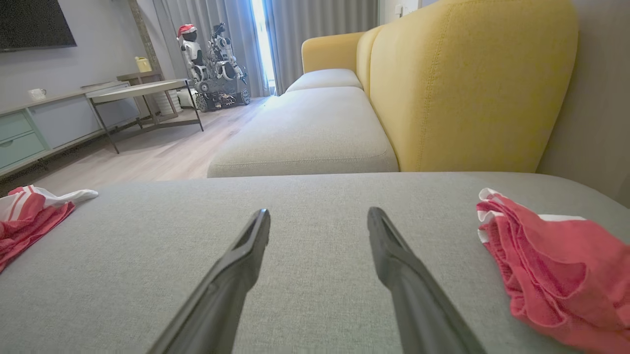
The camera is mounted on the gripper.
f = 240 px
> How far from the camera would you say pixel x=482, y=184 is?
1.3 feet.
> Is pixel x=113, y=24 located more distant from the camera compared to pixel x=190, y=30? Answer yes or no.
No.
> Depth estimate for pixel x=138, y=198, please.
1.6 feet.
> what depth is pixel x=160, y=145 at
6.7 feet.
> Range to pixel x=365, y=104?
3.5 feet.
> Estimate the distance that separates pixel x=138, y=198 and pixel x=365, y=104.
3.1 feet.
